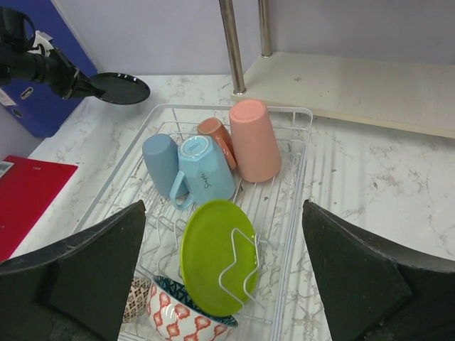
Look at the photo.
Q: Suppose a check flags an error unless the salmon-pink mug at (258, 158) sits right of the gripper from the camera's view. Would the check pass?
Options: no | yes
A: yes
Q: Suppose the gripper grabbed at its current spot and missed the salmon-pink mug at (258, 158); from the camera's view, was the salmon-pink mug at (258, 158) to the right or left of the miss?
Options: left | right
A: right
